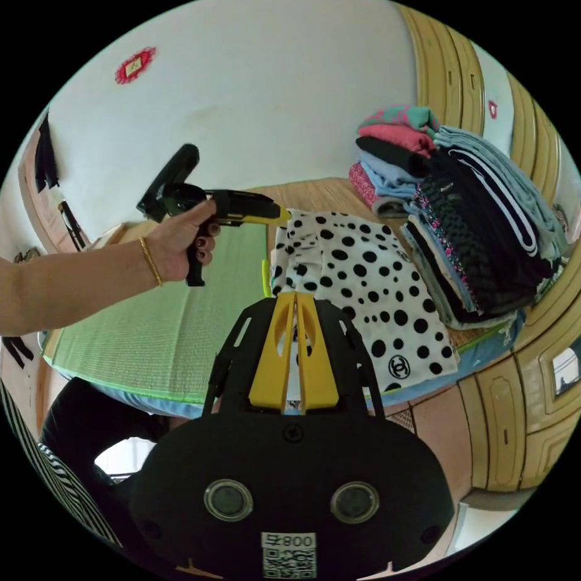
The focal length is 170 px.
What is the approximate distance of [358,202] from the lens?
2.142 ft

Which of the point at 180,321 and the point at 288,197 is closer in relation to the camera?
the point at 180,321

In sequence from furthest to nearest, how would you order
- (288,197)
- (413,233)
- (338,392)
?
(288,197), (413,233), (338,392)

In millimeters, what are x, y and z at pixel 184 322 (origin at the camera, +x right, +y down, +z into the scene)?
(-269, 78, 391)

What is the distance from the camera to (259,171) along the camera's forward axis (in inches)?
31.71

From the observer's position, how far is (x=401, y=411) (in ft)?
2.08

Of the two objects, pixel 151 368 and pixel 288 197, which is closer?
pixel 151 368

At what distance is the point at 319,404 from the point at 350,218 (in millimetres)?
380

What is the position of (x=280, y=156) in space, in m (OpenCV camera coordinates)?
(-0.054, -0.688, 0.751)

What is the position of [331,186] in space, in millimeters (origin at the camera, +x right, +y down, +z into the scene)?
(204, -522, 773)

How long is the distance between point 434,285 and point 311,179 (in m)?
0.82

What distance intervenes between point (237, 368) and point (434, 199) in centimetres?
56.1

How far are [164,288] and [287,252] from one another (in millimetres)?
424

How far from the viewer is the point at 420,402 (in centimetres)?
63.6

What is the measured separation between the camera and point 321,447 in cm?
3.8

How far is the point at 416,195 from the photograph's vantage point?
0.39 meters

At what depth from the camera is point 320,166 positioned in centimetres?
80.0

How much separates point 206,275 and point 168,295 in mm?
137

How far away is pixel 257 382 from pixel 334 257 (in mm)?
274

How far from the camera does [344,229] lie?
33.5cm

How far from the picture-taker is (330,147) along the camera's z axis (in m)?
0.72

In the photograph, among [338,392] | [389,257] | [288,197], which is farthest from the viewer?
[288,197]

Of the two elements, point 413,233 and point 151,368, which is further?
point 413,233
